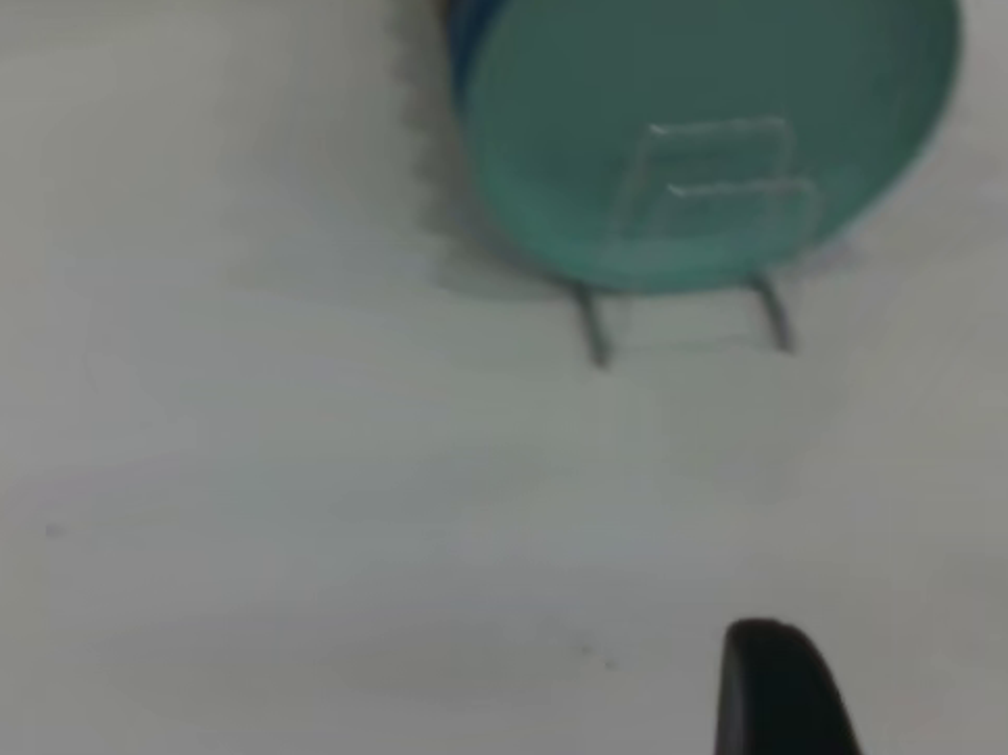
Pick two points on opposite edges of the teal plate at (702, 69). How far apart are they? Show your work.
Real size ≈ 19.0 cm
Edges: (462, 98), (948, 98)
Size in pixels = 948 - 462 = 486 px
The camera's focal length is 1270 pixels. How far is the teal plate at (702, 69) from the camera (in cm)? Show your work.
Depth = focal length × real size / size in pixels = 1270 × 19.0 / 486 = 49.7 cm
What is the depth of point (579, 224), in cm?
53.2
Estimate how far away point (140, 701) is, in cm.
45.8
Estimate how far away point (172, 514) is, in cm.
50.8
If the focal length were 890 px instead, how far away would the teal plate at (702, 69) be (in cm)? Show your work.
Depth = focal length × real size / size in pixels = 890 × 19.0 / 486 = 34.8 cm
